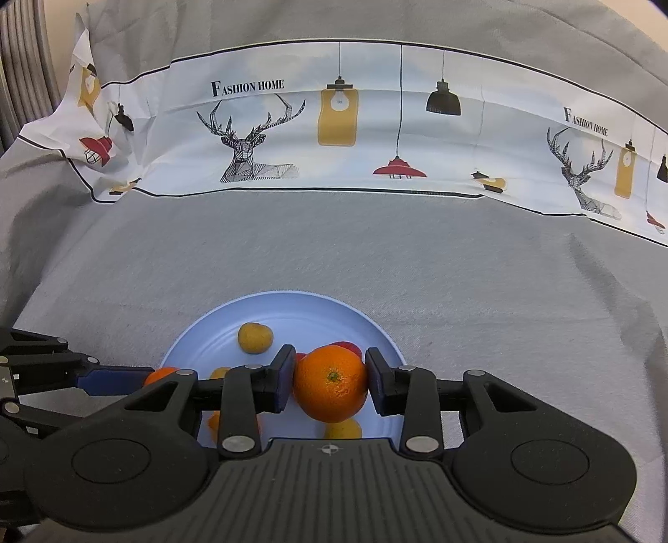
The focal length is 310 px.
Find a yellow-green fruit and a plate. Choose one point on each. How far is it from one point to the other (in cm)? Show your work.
Yellow-green fruit: at (256, 338), depth ≈ 25.0 cm
Plate: at (309, 321), depth ≈ 27.4 cm
Gap across the image ≈ 4.4 cm
Depth gap = 27.4 - 25.0 = 2.4 cm
Total distance = √(gap across the image² + depth gap²) = √(4.4² + 2.4²) = 5.0 cm
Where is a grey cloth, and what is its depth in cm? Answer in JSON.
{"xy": [557, 306], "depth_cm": 28.2}
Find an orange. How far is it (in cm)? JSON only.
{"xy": [330, 378], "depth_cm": 12.1}
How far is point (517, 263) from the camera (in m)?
0.323
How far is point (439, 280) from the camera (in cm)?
31.3
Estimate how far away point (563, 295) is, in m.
0.289
